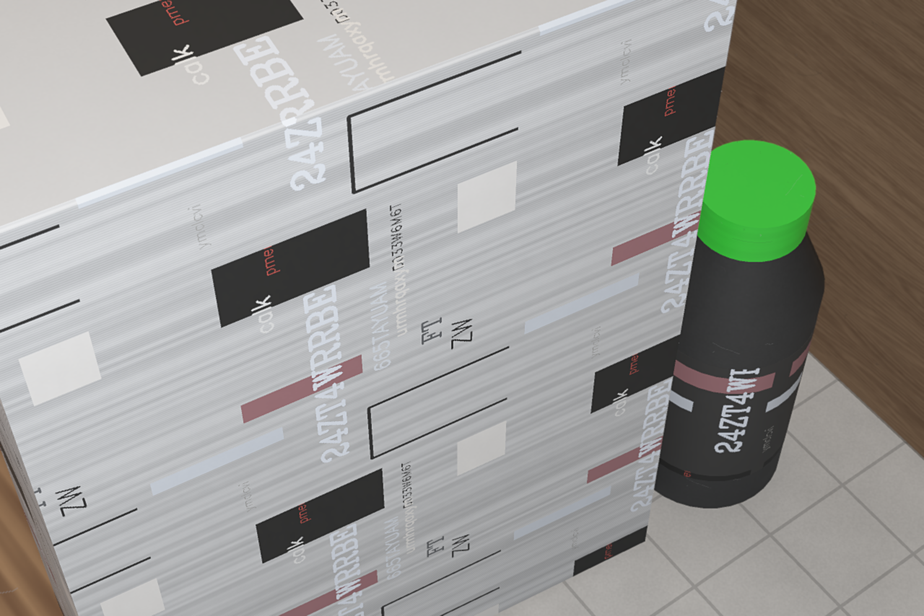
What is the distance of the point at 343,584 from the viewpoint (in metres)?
0.423

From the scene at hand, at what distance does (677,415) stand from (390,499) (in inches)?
4.09

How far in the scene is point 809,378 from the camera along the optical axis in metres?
0.533

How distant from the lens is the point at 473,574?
45.5cm

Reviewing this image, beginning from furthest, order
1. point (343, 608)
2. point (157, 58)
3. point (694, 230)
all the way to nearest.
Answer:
point (343, 608), point (694, 230), point (157, 58)

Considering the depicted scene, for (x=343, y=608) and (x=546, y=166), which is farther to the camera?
(x=343, y=608)

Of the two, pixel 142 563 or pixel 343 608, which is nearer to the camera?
pixel 142 563

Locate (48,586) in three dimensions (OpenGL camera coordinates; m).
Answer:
(-0.118, -0.080, -0.486)

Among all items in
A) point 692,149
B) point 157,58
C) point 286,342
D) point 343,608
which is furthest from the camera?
point 343,608

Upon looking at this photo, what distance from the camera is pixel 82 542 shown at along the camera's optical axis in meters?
0.354

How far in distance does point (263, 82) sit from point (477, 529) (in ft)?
0.564

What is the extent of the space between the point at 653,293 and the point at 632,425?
0.177ft

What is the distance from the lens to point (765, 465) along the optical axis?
49.5cm

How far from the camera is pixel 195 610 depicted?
0.397 m

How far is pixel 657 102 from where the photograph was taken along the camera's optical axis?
1.131 ft

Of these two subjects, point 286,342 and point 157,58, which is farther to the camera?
point 286,342

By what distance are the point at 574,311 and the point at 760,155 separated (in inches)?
3.13

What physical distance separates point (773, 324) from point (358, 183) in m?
0.160

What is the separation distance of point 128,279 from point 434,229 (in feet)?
0.213

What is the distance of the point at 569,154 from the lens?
342 millimetres

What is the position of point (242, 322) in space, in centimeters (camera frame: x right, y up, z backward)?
(-4.3, -0.3, -32.9)

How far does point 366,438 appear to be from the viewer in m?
0.381

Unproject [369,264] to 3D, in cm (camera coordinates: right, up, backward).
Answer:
(-1.8, 0.9, -33.6)
